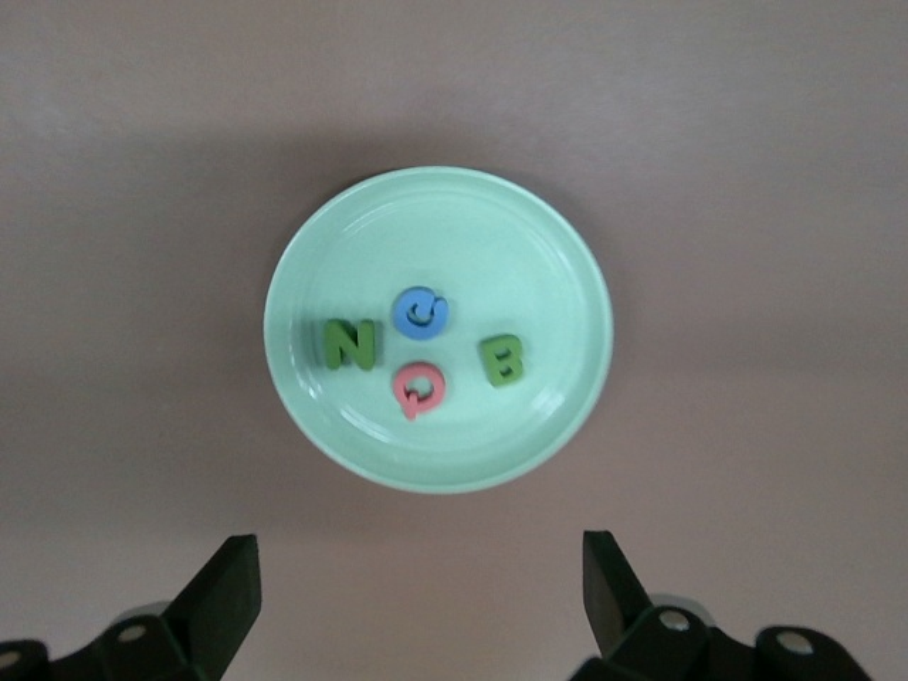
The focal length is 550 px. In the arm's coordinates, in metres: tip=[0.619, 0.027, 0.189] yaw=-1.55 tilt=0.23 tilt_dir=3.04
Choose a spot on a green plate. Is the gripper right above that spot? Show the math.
Green plate: at (458, 233)
Going straight down, the gripper lands at: (444, 339)
Offset right in the image: about 0.008 m
Offset up in the image: about 0.065 m
Image right, in the arm's axes = (cos(yaw), sin(yaw)) = (cos(-1.55), sin(-1.55)) = (0.021, -1.000)
Image up, in the arm's axes = (-sin(yaw), cos(yaw)) = (1.000, 0.021)
Move = offset right * image right + offset up * image up = 0.008 * (0.021, -1.000) + 0.065 * (1.000, 0.021) = (0.065, -0.007) m
New position = tip + move = (0.619, 0.027) + (0.065, -0.007) = (0.684, 0.020) m
Length of the move = sqrt(0.065^2 + (-0.007)^2) = 0.065 m
Lined up (within 0.02 m)? 0.065 >= 0.02, so no
